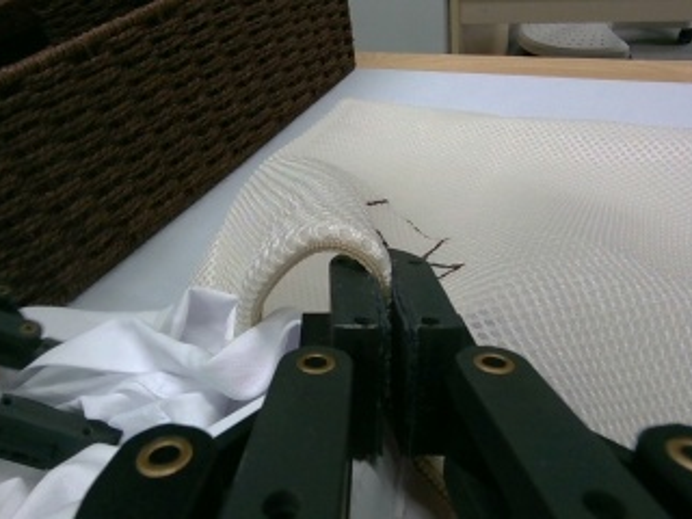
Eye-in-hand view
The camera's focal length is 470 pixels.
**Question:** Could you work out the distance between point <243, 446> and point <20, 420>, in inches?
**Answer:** 5.0 in

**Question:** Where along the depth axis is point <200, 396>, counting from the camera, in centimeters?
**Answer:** 15.9 cm

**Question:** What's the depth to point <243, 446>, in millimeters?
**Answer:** 67 mm

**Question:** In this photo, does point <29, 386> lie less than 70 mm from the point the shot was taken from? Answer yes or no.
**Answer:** no

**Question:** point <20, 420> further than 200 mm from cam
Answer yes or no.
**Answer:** no

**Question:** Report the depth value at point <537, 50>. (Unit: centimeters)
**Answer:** 162.4 cm

